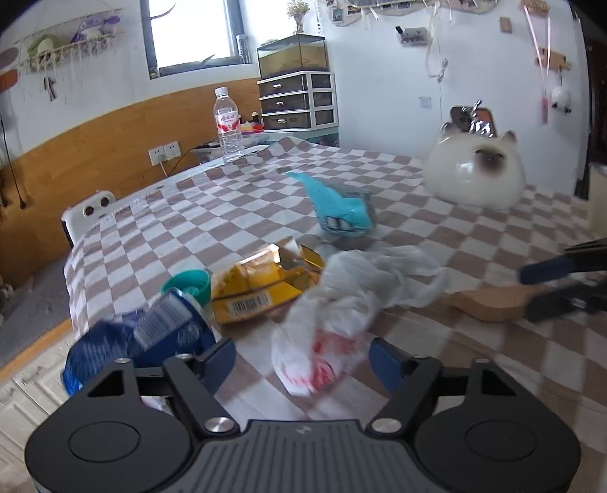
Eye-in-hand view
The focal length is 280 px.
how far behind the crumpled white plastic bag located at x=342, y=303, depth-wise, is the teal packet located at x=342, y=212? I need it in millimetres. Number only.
106
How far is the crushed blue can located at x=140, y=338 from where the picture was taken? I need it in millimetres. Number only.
142
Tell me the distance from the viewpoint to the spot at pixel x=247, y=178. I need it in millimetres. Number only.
560
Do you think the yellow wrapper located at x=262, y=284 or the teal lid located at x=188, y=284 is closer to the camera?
yellow wrapper
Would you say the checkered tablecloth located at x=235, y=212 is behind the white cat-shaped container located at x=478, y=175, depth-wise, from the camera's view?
yep
